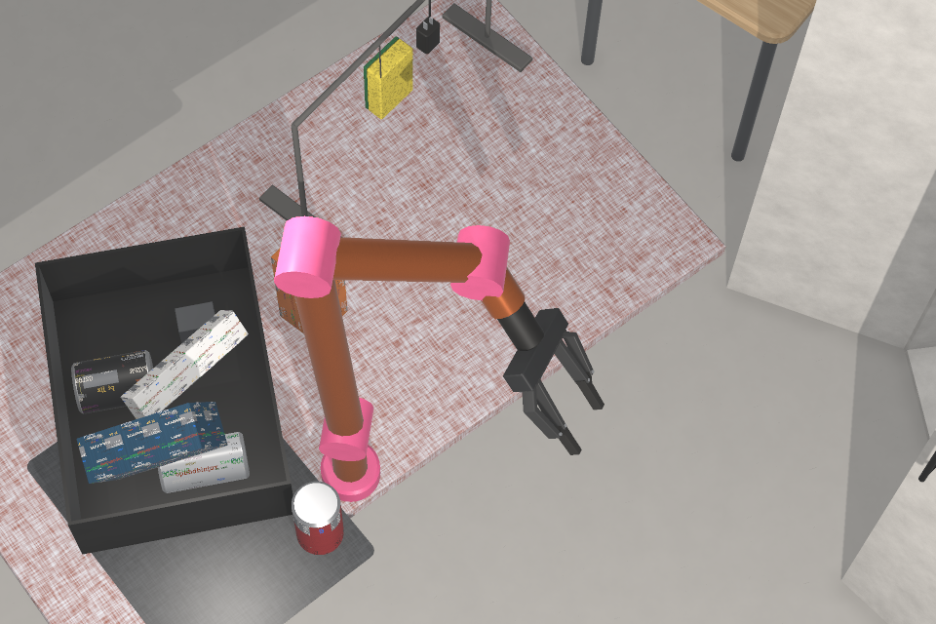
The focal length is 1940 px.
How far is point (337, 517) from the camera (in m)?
2.60
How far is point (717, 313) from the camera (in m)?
3.82
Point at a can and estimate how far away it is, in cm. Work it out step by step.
Position in the image: (318, 518)
Opposite edges: (294, 520), (341, 515)
Span in the image = √((341 − 294)² + (520 − 515)²) = 47 px
True span ≈ 6.4 cm
Distance = focal length × true span / span in the image = 1940 × 6.4 / 47 = 264.2 cm
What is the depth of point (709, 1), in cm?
359.4
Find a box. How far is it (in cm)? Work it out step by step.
Position in the image: (151, 442)
Opposite edges: (83, 463), (220, 420)
Span in the image = √((220 − 83)² + (463 − 420)²) = 144 px
True span ≈ 19.0 cm
Distance = focal length × true span / span in the image = 1940 × 19.0 / 144 = 256.0 cm
